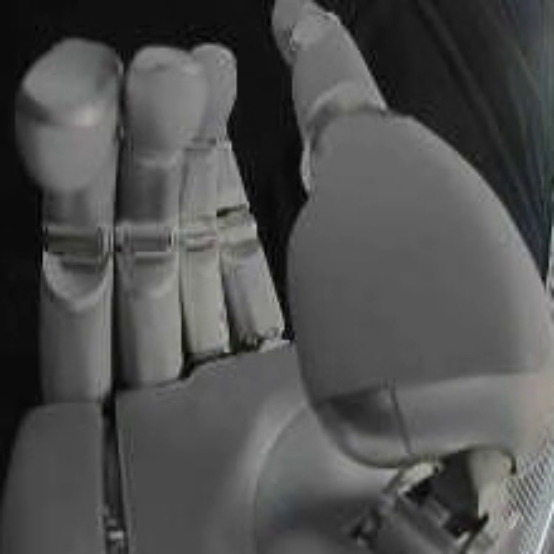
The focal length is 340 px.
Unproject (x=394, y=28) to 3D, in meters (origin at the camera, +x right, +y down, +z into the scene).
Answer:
(0.299, -0.483, 0.715)

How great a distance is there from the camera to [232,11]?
0.52m

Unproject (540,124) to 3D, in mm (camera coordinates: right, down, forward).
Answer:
(1245, -486, 1234)

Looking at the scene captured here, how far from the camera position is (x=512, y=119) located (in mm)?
1063

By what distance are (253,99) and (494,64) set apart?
3.379 ft

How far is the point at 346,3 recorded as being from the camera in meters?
0.64

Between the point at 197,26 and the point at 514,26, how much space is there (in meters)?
1.48

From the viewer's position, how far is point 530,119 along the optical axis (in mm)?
1166

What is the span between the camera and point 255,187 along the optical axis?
0.56 m

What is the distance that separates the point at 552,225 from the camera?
1.31 m

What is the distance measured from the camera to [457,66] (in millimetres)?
857

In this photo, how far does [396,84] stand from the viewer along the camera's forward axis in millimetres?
725

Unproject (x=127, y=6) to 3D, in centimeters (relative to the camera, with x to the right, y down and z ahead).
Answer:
(-24.5, -32.5, 42.7)

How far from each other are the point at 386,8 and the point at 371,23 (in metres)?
0.08

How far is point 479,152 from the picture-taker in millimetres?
928
